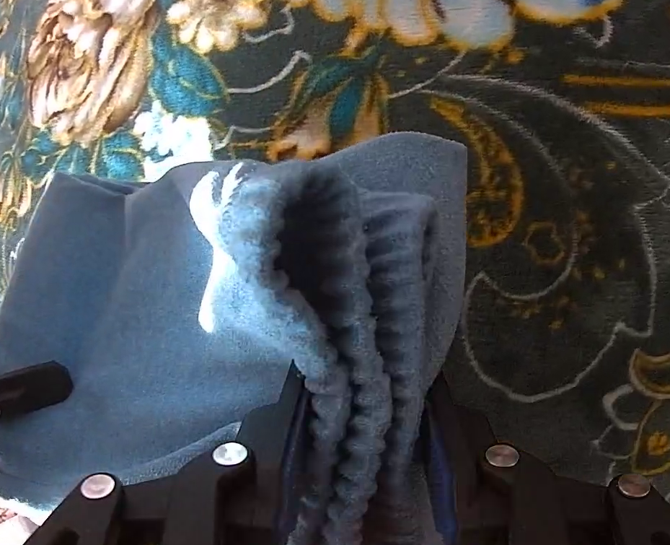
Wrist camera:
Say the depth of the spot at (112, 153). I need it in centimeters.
I'd estimate 26 cm.

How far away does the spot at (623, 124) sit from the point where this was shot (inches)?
The spot at (623, 124) sits about 6 in away.

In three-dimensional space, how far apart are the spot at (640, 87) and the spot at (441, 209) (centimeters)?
Around 12 cm, point to point.

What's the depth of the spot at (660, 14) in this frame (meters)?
Maybe 0.13 m.

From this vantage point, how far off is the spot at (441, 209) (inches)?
4 in, roughly.

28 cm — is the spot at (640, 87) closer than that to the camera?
Yes

